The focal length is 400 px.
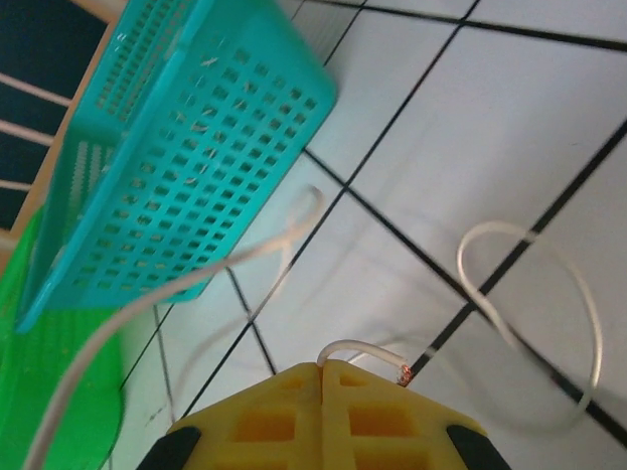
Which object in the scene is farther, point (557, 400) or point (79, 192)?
point (79, 192)

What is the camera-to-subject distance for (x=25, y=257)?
52.6 cm

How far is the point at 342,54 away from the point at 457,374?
217 millimetres

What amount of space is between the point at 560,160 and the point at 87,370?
369mm

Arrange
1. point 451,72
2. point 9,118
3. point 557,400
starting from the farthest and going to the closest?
point 9,118 > point 451,72 > point 557,400

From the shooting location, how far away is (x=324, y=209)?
0.23m

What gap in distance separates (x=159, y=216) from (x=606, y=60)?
218 millimetres

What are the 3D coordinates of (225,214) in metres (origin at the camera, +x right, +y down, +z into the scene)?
(-0.057, -0.013, 0.260)

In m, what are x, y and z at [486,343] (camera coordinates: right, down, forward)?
(0.060, 0.038, 0.137)

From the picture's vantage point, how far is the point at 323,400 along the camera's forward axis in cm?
7.2

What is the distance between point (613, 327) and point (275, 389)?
0.10 metres

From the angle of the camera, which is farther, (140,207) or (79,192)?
(79,192)

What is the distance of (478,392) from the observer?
0.13m

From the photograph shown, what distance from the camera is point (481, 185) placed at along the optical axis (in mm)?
159

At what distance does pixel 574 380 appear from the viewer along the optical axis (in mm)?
115

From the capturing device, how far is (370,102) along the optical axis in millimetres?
230

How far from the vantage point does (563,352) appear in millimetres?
120
